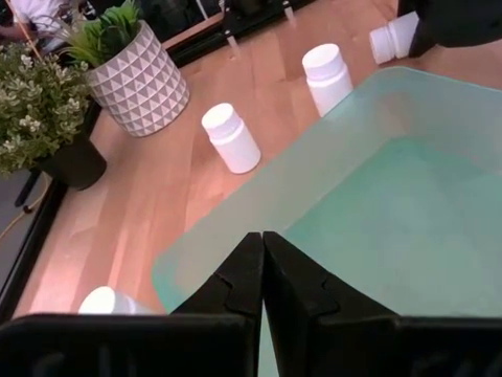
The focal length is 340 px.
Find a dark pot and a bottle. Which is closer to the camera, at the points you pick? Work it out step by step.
Dark pot: at (75, 165), depth ≈ 47.9 cm
Bottle: at (326, 72), depth ≈ 31.4 cm
Depths: 31.4 < 47.9
Closer: bottle
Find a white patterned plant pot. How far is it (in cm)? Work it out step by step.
Position in the image: (138, 84)
Opposite edges: (116, 57), (175, 117)
Apparent span = sqrt((175 - 116)^2 + (117 - 57)^2) = 84 px
True span ≈ 11.7 cm
Distance from the camera = focal length * true span / apparent span = 340 * 11.7 / 84 = 47.4 cm
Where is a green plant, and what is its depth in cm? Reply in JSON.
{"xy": [13, 100], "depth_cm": 37.1}
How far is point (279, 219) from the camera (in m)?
0.289
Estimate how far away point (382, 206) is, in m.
0.269
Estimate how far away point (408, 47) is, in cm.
34.9
